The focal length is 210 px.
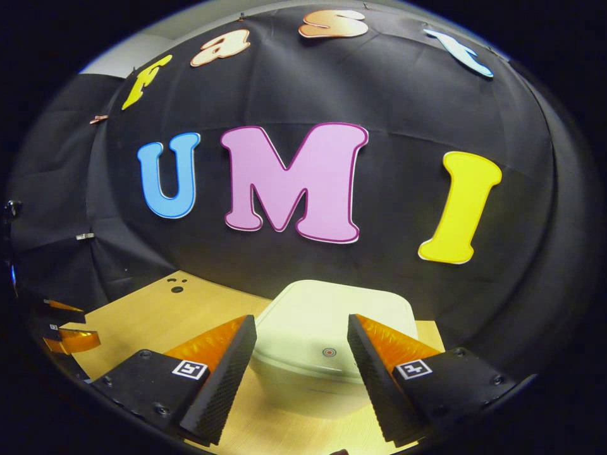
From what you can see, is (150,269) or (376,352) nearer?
(376,352)

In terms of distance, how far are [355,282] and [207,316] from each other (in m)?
0.463

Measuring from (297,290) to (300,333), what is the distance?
10.6 cm

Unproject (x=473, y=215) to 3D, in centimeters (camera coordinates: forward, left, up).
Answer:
(32.8, -37.3, 3.5)

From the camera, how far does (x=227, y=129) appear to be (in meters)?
0.425

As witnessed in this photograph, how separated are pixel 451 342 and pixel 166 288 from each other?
111.0cm

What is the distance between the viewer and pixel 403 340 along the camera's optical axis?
96mm

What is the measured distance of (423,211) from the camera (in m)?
0.373

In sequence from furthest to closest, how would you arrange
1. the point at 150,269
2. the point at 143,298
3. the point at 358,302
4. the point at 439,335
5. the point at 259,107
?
1. the point at 150,269
2. the point at 143,298
3. the point at 439,335
4. the point at 259,107
5. the point at 358,302

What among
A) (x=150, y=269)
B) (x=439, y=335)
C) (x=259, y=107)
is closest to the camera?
(x=259, y=107)

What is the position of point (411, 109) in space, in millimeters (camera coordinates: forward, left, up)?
(301, -217, 272)

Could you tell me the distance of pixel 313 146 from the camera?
0.389 meters

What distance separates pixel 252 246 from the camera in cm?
54.0

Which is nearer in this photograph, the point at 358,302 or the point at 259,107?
the point at 358,302

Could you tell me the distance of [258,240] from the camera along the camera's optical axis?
524mm

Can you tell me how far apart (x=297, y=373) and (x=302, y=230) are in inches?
14.05

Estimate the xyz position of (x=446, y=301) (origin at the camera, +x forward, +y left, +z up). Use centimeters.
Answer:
(43.1, -40.3, -22.9)

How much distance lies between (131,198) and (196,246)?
0.398 m

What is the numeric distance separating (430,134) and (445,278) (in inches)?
15.09

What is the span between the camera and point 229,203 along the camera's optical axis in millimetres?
501

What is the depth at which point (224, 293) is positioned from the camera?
0.675 metres

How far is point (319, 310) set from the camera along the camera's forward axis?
0.251 metres

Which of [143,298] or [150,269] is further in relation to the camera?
[150,269]
